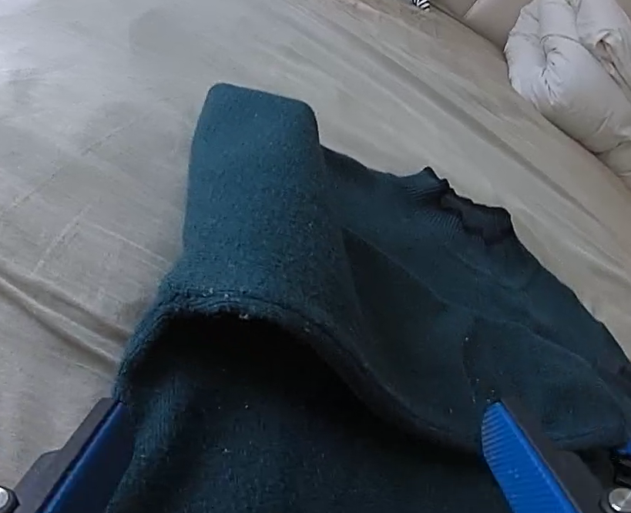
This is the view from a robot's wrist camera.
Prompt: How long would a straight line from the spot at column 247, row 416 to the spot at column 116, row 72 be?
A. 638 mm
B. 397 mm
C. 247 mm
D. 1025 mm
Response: C. 247 mm

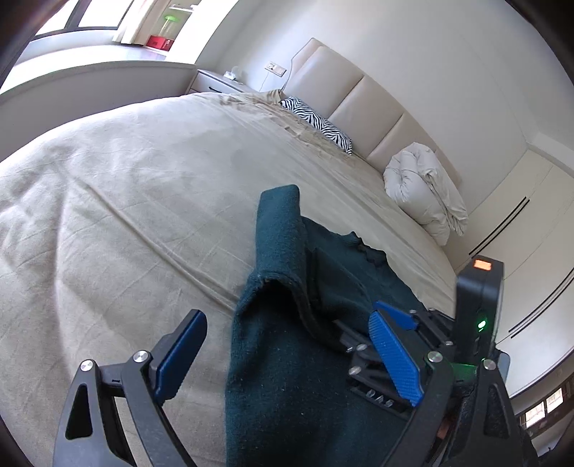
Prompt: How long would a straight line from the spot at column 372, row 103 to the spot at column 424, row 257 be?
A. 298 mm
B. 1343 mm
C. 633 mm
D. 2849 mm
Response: B. 1343 mm

